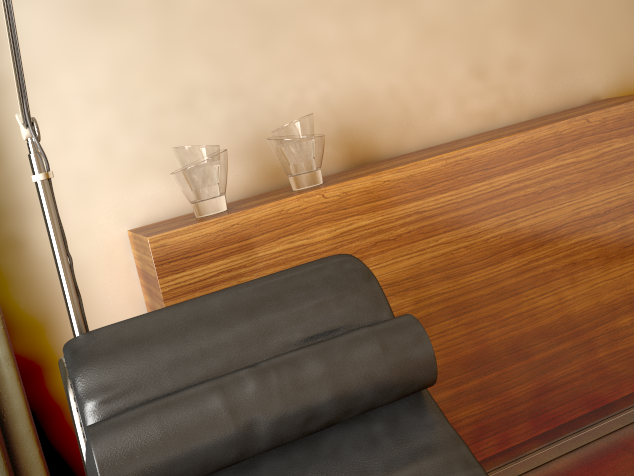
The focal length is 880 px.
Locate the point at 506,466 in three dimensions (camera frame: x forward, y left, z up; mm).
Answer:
(2469, -516, -614)

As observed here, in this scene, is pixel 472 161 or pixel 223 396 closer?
pixel 223 396

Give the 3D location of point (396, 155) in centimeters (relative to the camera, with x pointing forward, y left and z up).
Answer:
(278, -25, 26)

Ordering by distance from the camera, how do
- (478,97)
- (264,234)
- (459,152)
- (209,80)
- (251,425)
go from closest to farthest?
(251,425)
(264,234)
(459,152)
(209,80)
(478,97)

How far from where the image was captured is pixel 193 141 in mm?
2583

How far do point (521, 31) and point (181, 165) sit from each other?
4.31ft

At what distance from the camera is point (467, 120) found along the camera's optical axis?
9.37ft

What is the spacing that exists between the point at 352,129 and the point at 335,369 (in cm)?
138

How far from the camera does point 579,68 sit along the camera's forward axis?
2.98m

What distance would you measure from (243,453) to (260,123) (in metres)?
1.38

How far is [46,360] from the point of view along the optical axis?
2.50 metres

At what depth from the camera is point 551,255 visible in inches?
97.1

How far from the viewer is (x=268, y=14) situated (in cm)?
263

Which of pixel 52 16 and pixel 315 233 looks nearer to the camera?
pixel 315 233

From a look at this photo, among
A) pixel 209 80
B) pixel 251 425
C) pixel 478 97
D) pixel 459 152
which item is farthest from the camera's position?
pixel 478 97

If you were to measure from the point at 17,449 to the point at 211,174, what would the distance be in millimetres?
782

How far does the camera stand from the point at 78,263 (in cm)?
251

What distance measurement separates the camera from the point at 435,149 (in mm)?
2615

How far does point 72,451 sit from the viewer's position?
8.31ft

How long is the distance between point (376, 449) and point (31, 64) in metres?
1.52

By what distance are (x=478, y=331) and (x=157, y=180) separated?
99 centimetres

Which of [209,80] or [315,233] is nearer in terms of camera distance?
[315,233]

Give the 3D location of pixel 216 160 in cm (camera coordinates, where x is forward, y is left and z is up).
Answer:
(226, 25, 20)
